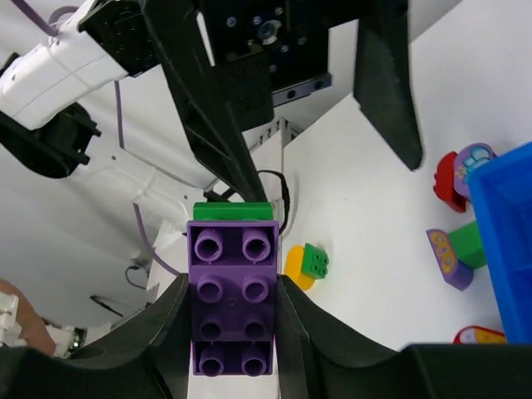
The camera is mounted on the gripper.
With image x growing to the right, if the target is the purple plastic brick at (458, 274) and the gripper is at the purple lego at (232, 255), is the error (target x minus gripper x) positive or negative? positive
Should I advise someone starting from the purple lego at (232, 255) to search to the right in the image for the green lego at (315, 260)? yes
Pushing it toward the image centre, which direction does the green brick at (464, 239) go: right or left? left
In a camera frame with z pointing forward, is the z-offset from the green brick at (464, 239) to the green lego at (315, 260) negative or positive? positive
